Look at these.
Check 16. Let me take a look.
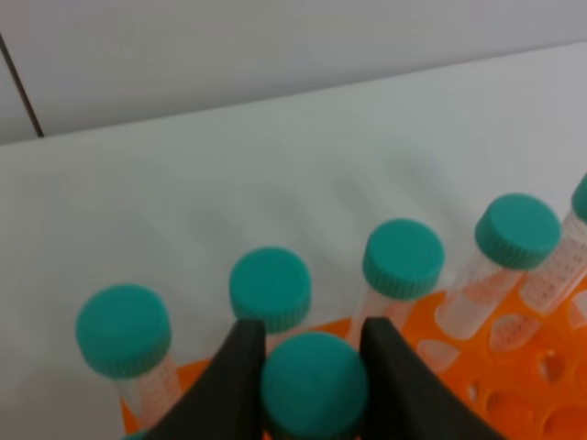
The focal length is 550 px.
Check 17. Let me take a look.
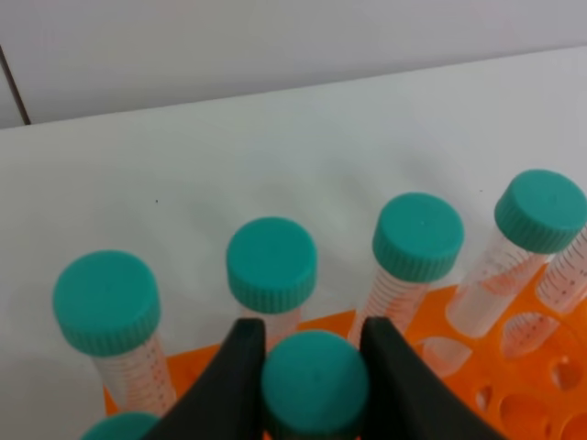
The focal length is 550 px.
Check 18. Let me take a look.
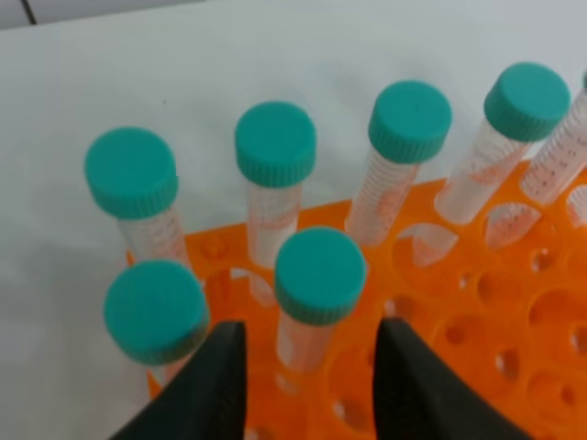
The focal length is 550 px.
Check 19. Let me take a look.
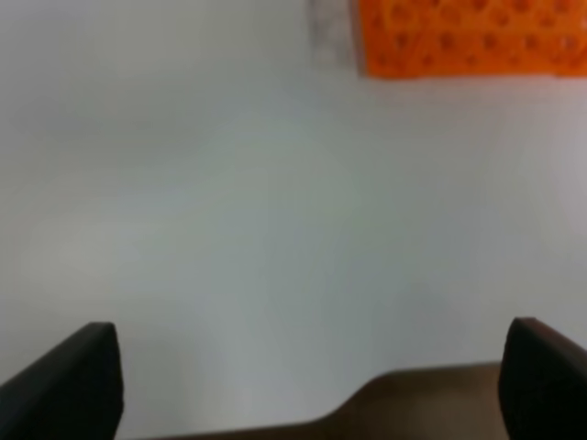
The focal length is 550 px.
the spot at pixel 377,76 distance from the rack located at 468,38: 3 in.
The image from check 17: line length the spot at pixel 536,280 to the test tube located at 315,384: 5 in.
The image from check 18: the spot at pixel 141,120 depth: 11 in.
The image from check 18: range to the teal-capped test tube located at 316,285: 5 in.
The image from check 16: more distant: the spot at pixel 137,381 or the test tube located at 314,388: The spot at pixel 137,381.
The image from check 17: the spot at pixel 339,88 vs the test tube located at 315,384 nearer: The test tube located at 315,384.
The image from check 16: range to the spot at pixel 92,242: 11 in.
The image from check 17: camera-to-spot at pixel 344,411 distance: 4 in.
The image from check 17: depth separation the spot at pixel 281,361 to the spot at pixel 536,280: 4 in.
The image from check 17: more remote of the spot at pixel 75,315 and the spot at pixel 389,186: The spot at pixel 389,186.
